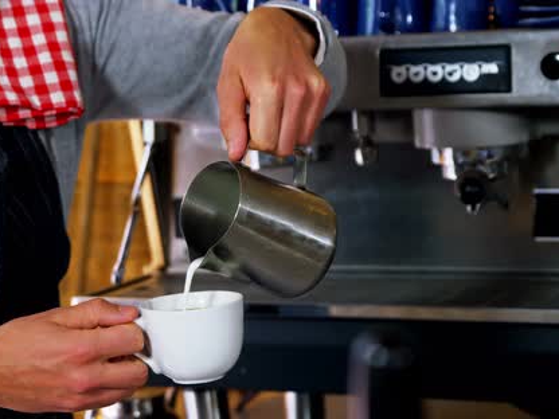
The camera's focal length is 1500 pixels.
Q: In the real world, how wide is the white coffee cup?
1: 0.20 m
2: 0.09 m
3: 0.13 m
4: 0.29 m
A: 2: 0.09 m
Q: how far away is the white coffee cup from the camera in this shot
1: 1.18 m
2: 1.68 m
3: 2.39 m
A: 1: 1.18 m
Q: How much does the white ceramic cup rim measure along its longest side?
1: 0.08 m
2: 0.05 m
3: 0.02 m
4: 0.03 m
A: 1: 0.08 m
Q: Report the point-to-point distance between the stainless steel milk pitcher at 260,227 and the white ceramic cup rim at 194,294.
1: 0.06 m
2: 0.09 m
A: 2: 0.09 m
